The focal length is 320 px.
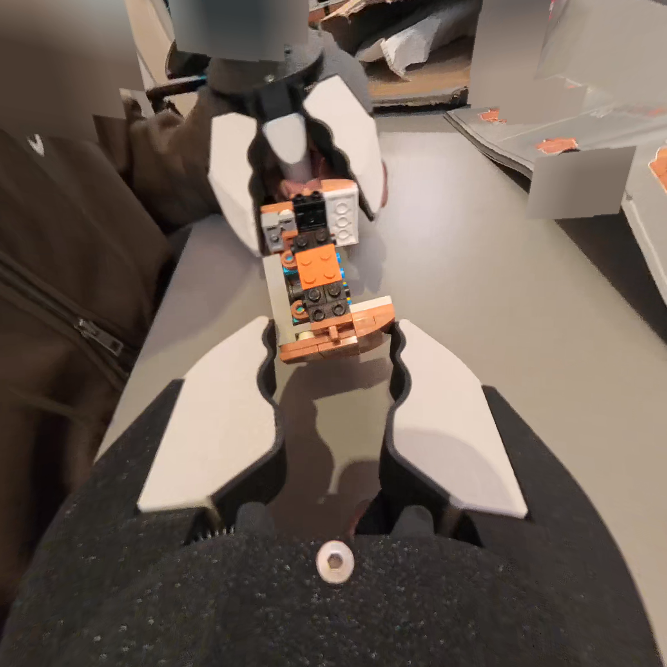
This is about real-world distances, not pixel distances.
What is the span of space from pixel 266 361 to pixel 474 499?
0.219 ft

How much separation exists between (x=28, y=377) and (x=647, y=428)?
0.317 m

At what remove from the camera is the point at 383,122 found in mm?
382

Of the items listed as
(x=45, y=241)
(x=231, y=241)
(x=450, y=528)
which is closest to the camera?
(x=450, y=528)

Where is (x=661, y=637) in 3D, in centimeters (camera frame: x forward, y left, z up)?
(10.5, -11.2, -10.4)

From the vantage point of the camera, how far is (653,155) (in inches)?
7.01

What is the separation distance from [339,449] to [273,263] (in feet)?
0.334

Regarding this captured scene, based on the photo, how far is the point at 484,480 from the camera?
66mm

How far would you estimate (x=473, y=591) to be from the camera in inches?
1.81

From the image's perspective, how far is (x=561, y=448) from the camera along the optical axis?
145mm

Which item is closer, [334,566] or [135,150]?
[334,566]

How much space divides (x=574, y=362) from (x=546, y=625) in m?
0.160

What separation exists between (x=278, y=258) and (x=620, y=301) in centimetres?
19.4

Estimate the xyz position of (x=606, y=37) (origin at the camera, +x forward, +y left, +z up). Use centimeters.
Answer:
(37.6, -31.9, 34.5)

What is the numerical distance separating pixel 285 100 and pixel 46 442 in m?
0.245

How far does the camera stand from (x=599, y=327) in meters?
0.175

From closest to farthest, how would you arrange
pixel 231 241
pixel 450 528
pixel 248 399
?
1. pixel 450 528
2. pixel 248 399
3. pixel 231 241

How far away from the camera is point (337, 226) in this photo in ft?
0.545

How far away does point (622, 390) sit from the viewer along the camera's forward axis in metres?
0.153

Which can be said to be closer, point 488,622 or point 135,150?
point 488,622

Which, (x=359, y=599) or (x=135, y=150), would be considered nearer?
(x=359, y=599)

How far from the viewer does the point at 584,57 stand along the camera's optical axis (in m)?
0.360

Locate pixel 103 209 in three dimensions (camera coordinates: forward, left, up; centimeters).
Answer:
(24.8, 17.8, 9.5)
